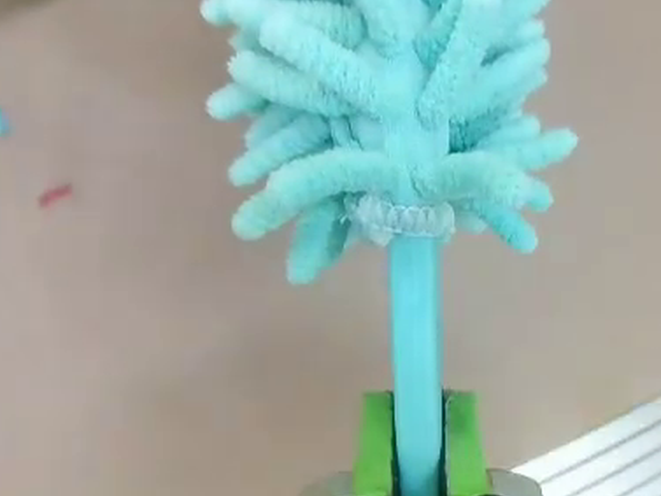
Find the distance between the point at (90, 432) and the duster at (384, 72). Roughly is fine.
0.37m.
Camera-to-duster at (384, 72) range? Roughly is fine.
0.10m.
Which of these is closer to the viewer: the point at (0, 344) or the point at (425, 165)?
The point at (425, 165).
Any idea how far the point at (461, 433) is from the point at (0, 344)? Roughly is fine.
0.37m.
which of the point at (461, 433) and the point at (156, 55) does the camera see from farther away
The point at (156, 55).
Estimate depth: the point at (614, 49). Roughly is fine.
0.42m.
